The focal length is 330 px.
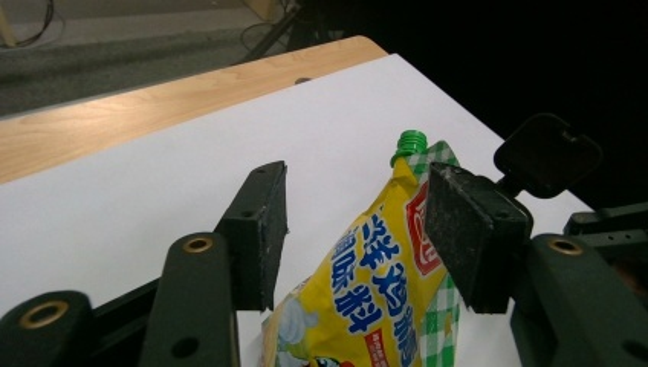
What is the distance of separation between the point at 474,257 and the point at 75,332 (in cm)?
7.8

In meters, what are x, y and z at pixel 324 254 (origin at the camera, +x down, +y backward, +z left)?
(0.069, -0.325, -0.001)

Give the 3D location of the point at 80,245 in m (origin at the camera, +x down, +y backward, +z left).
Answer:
(0.048, -0.256, 0.189)

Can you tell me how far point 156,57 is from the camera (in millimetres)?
1433

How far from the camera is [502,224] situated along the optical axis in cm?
7.1

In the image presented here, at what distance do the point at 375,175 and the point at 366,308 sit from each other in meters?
0.26

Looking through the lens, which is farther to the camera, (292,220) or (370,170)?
(370,170)

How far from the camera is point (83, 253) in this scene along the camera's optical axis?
0.830 ft

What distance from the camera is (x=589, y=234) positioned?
0.789 feet

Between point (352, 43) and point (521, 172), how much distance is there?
435 millimetres

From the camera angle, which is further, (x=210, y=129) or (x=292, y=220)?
(x=210, y=129)

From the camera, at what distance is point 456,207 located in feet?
0.29

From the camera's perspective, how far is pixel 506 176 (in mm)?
349

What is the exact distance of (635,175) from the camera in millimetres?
842

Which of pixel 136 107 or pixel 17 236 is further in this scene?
pixel 136 107

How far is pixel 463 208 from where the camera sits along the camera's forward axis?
3.26 inches

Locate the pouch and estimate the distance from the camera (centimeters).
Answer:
(382,298), 16.4 centimeters

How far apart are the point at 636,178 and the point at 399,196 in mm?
1018
